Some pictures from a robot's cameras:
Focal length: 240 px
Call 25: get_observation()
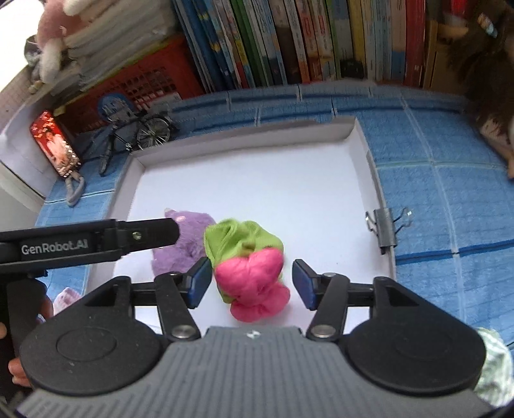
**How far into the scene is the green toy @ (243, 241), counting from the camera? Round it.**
6 inches.

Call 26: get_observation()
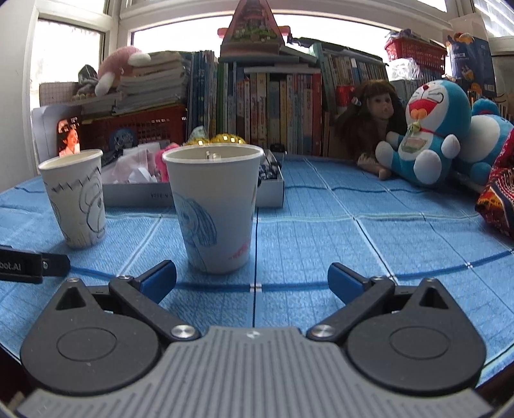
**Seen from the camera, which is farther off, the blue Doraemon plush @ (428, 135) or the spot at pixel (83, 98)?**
The spot at pixel (83, 98).

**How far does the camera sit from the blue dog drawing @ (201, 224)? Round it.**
6 inches.

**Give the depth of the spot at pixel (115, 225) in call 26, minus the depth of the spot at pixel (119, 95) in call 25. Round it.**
-4 inches.

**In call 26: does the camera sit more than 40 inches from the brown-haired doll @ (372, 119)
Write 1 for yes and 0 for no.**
0

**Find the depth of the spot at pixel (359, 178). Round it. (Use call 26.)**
17 inches.

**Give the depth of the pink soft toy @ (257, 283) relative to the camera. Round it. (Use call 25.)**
5 inches.

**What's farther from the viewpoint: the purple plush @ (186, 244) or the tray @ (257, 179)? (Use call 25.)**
The tray.

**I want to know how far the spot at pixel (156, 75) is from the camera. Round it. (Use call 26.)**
20 inches.

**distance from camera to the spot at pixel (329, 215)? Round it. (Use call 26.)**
11 inches.

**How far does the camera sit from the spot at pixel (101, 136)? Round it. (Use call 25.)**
16 inches.

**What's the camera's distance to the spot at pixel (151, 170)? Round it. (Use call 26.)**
14 inches.

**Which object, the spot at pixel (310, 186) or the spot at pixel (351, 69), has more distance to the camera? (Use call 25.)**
The spot at pixel (351, 69).

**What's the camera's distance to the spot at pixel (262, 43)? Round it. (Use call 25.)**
12 inches.

